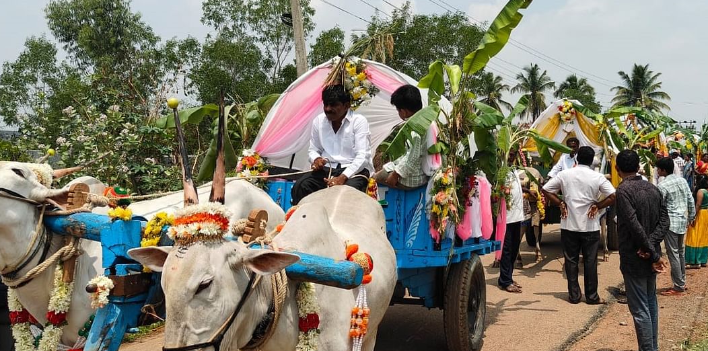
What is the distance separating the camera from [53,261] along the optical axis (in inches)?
135

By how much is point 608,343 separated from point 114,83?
10.8 metres

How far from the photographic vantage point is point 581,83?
47.7 meters

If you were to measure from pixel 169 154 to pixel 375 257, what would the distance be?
545 cm

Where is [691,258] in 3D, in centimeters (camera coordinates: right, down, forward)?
(547, 135, 923)

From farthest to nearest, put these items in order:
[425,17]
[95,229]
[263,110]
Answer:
1. [425,17]
2. [263,110]
3. [95,229]

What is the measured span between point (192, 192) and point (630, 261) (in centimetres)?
408

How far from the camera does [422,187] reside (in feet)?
16.1

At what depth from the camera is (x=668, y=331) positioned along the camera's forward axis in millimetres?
6085

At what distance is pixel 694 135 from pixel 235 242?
2202 centimetres

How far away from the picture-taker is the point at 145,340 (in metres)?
6.25

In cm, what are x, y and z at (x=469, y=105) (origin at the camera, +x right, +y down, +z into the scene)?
(103, -63, 512)

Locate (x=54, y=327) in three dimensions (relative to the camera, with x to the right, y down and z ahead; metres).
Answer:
(-1.82, 0.93, 3.46)

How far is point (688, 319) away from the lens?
21.1ft

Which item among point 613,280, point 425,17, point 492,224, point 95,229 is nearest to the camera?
point 95,229

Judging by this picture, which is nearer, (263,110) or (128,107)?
(263,110)

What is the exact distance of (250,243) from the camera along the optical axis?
8.34 feet

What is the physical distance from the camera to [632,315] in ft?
16.6

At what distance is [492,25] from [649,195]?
209 cm

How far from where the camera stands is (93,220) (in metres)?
3.29

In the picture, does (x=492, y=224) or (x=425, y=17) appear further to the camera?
(x=425, y=17)

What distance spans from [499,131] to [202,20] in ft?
83.8

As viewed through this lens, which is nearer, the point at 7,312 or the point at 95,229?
the point at 95,229
